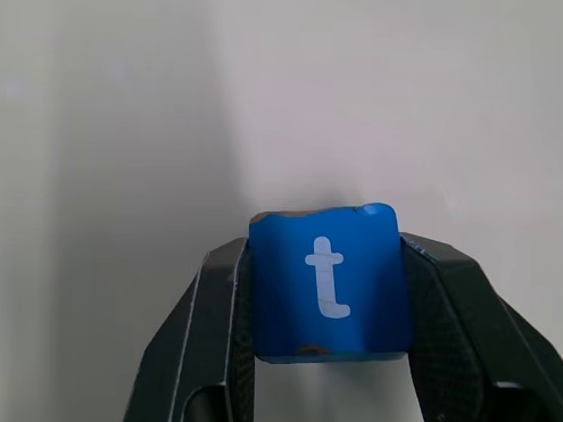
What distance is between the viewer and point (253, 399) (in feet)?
0.265

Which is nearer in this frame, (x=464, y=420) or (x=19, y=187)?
(x=464, y=420)

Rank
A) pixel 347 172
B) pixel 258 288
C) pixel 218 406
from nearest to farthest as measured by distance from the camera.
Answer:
pixel 218 406 → pixel 258 288 → pixel 347 172

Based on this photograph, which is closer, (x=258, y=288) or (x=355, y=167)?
(x=258, y=288)

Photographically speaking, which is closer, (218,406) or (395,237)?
(218,406)

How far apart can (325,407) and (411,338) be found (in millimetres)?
25

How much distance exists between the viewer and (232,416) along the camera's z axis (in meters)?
0.062

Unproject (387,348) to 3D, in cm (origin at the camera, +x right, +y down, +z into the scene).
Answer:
(2.0, 2.6, 8.6)

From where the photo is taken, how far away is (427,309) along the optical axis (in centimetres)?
7.9

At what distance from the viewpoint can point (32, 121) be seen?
0.413ft

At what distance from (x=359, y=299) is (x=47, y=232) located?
8.1cm

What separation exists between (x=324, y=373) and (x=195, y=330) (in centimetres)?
4.3

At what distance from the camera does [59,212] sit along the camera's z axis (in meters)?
0.115

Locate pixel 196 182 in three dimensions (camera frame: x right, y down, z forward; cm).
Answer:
(-2.3, -0.7, 11.9)

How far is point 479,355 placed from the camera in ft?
0.201

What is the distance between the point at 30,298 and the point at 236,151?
0.065m

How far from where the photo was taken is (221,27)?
139 mm

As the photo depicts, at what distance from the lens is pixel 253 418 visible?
0.261 feet

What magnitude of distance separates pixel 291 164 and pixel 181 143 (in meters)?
0.031

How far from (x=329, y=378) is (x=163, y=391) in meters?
0.049

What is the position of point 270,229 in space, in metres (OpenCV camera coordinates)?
(-0.003, 0.004, 0.096)

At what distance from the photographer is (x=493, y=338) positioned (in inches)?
2.49

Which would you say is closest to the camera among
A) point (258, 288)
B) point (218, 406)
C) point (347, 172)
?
point (218, 406)
